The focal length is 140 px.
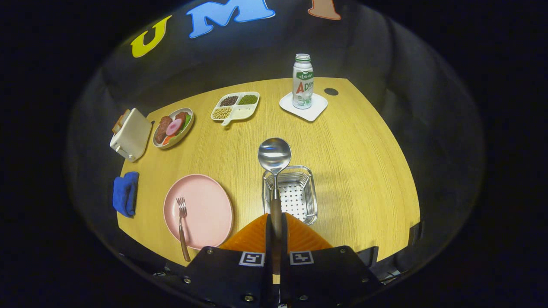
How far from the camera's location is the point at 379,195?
0.236 meters

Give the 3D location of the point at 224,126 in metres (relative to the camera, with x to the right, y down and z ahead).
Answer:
(-0.142, -0.092, 0.379)

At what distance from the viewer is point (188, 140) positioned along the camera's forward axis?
369 millimetres

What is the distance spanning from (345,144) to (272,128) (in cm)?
19.1

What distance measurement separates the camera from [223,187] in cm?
28.8

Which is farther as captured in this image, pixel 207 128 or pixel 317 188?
pixel 207 128

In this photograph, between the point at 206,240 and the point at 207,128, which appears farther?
the point at 207,128

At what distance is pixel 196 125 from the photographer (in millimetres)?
399

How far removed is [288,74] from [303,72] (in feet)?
0.893

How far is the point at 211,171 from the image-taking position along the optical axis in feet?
1.016

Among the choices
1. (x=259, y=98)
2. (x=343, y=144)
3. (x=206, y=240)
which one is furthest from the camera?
(x=259, y=98)

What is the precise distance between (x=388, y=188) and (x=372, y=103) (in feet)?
1.968

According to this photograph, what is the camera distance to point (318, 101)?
1.287 ft

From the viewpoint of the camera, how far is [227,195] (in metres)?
0.277

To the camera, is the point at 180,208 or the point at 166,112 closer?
the point at 180,208

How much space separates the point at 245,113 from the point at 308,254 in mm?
400

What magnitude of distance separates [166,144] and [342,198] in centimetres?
52.6

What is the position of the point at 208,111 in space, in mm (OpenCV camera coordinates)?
(-230, -169, 425)

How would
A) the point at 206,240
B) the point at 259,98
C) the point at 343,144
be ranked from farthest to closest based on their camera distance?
the point at 259,98 > the point at 343,144 > the point at 206,240

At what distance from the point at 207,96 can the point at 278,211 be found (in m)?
0.565

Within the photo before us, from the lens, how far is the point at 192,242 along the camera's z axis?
20.6 cm

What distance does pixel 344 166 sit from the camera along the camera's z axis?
0.283 meters

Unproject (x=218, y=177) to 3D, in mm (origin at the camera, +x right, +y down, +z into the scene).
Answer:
(-129, 62, 300)
